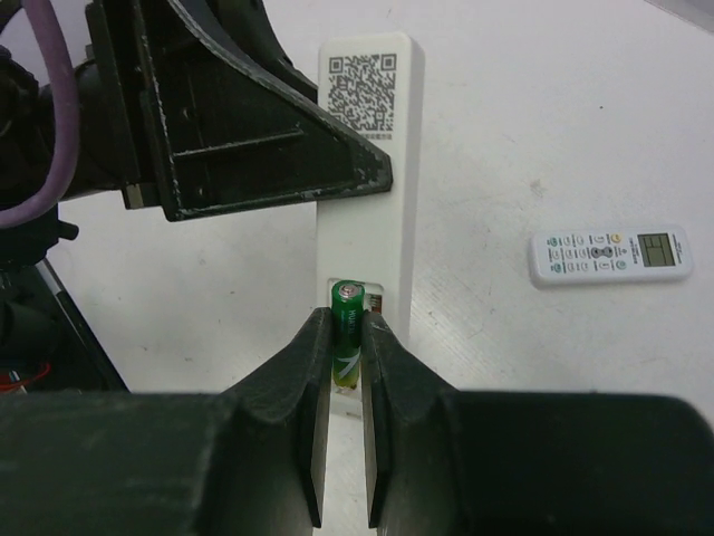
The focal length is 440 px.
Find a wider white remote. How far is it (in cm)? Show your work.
Position in the image: (653, 254)
Opposite edges: (530, 260), (690, 252)
Size in pixels = sqrt((690 - 530)^2 + (260 - 252)^2) = 160 px
Physical size: about 13.2 cm
Depth = focal length * physical size / size in pixels = 440 * 13.2 / 160 = 36.3 cm
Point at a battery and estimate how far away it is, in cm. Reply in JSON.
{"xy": [348, 293], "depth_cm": 14.3}
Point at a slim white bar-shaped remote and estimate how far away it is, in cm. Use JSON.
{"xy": [373, 73], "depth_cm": 14.8}
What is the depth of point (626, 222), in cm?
41.0
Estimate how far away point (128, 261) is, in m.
0.49
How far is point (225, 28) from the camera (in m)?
0.19
